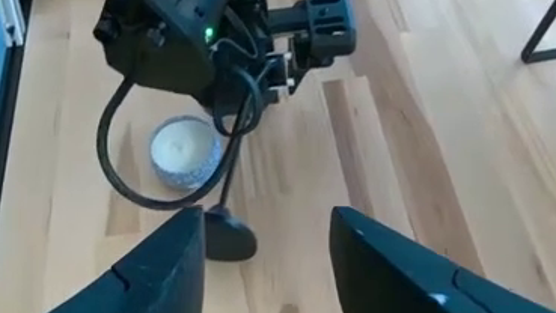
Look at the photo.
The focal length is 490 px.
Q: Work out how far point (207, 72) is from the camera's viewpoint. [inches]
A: Approximately 10.4 in.
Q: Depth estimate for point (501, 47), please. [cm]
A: It's about 51.2 cm away.
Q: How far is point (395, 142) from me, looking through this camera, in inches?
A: Maybe 18.2 in.
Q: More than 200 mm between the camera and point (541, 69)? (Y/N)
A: Y
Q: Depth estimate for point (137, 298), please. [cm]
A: Its depth is about 6.4 cm.
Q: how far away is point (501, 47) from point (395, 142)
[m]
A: Close to 0.161 m.
